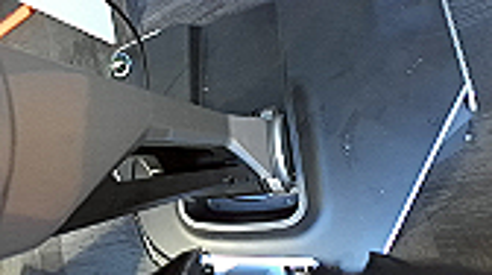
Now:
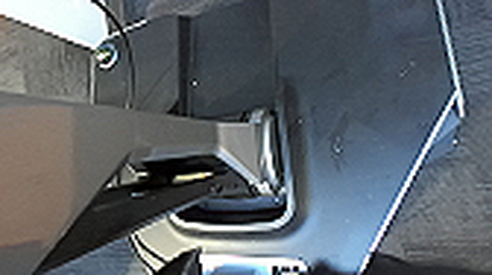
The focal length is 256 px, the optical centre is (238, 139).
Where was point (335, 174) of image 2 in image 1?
[346, 170]
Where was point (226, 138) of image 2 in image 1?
[238, 131]
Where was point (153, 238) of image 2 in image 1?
[165, 240]
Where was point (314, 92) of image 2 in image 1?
[323, 91]
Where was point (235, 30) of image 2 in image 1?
[244, 36]
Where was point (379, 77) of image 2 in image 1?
[387, 74]
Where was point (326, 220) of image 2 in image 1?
[339, 218]
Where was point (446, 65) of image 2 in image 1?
[455, 59]
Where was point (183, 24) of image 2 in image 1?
[193, 33]
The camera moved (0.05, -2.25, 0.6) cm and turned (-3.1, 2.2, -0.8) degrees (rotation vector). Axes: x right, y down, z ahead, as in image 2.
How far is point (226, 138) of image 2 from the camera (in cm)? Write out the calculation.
Match in image 1: (238, 131)
Lens distortion: small
Without the rotation = (238, 131) rotated by (3.1, -2.2, 0.8) degrees = (228, 117)
Parallax in y = 117 - 138 = -21 px
Pixels from centre = 117 - 139 = -22 px
Depth = (focal length * move down - pixels from centre * move ahead) / parallax = (256 * (-2.25) - (-22) * 0.6) / (-21) = (-576 - (-13.2)) / (-21) = -562.8 / (-21) = 26.8 cm
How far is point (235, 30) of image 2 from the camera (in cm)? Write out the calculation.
Match in image 1: (244, 36)
Lens distortion: small
Without the rotation = (244, 36) rotated by (3.1, -2.2, 0.8) degrees = (236, 20)
Parallax in y = 20 - 30 = -10 px
Pixels from centre = 20 - 139 = -119 px
Depth = (focal length * move down - pixels from centre * move ahead) / parallax = (256 * (-2.25) - (-119) * 0.6) / (-10) = (-576 - (-71.4)) / (-10) = -504.6 / (-10) = 50.5 cm
